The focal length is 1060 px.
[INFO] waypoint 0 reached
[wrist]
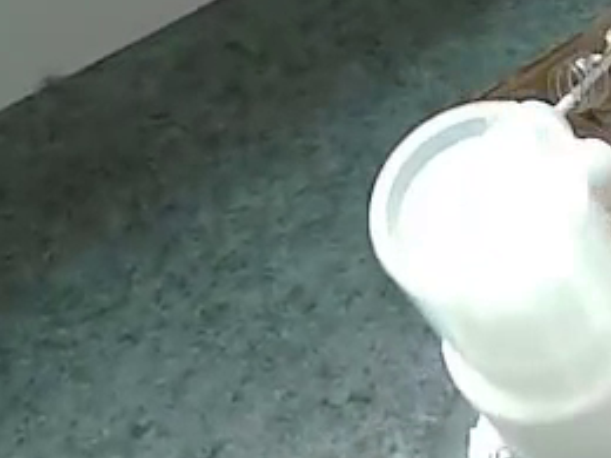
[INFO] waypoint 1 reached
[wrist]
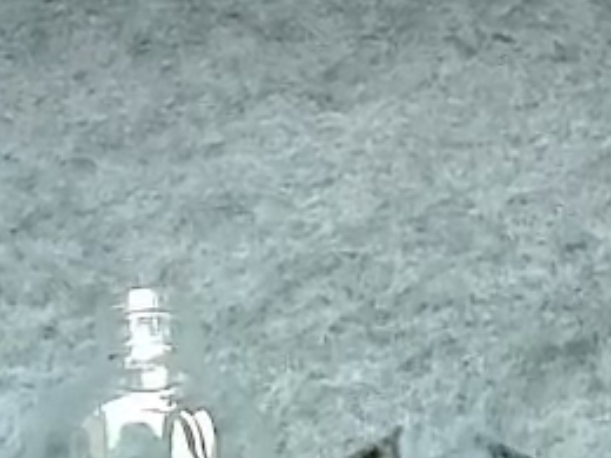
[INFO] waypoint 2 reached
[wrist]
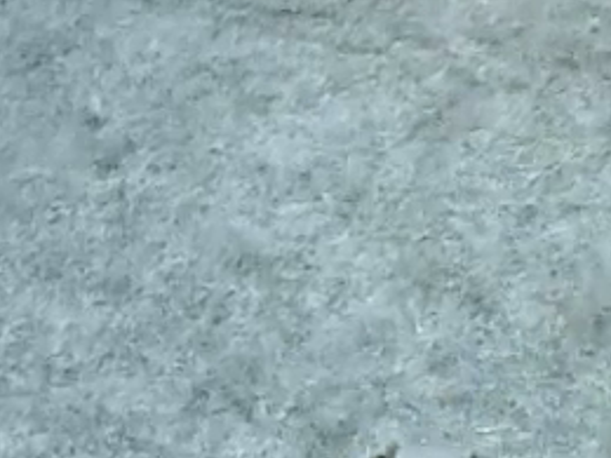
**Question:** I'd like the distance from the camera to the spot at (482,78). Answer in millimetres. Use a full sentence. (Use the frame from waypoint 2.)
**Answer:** The range from the camera to the spot at (482,78) is 244 mm.

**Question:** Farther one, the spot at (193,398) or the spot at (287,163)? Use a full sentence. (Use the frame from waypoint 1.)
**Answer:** Comparing how far the spot at (193,398) and the spot at (287,163) are from the camera, the farther is the spot at (287,163).

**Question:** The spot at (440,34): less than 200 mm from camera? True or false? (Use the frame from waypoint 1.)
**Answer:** False

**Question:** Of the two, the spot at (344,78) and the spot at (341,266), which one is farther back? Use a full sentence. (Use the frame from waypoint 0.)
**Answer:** Of the spot at (344,78) and the spot at (341,266), the one sitting further away is the spot at (344,78).

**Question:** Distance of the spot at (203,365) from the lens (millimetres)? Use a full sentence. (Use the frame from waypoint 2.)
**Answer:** From the look of it, the spot at (203,365) is 232 mm from the camera.

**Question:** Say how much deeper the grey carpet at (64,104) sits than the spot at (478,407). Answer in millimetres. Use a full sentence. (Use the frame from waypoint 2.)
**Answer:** The depth gap between the spot at (478,407) and the farther grey carpet at (64,104) is 65 mm.

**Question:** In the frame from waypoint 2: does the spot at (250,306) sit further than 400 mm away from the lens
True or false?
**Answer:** False

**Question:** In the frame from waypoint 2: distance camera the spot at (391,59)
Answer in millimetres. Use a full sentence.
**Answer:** The camera is separated from the spot at (391,59) by 253 mm.

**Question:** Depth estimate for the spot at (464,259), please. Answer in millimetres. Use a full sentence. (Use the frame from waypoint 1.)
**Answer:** In camera coordinates, the spot at (464,259) has a depth of 233 mm.

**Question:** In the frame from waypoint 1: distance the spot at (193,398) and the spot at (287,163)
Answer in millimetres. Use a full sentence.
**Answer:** Measured point to point, the spot at (193,398) and the spot at (287,163) are 64 mm apart.

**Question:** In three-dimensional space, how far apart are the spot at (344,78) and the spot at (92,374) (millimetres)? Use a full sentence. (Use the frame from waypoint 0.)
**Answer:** The spot at (344,78) and the spot at (92,374) sit about 168 mm from each other.

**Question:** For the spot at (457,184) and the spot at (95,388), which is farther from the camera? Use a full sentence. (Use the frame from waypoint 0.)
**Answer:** Looking at the spot at (457,184) and the spot at (95,388), the one further back is the spot at (95,388).

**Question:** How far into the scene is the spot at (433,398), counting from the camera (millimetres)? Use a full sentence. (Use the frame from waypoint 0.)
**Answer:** The spot at (433,398) appears at a camera distance of 342 mm.

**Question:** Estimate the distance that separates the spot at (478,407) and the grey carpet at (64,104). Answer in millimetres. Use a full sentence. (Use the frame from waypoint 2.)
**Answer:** The estimated distance from the grey carpet at (64,104) to the spot at (478,407) is 130 mm.

